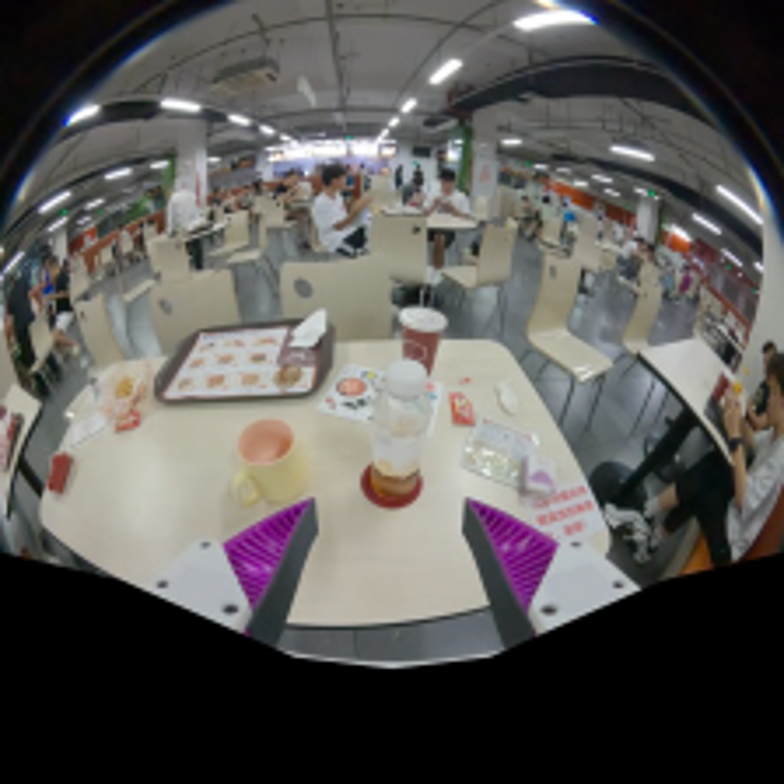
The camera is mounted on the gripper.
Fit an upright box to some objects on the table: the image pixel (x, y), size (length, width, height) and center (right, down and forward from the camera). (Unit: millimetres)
- yellow mug: [271, 456], [111, 98, 90], [-177, 103, 400] mm

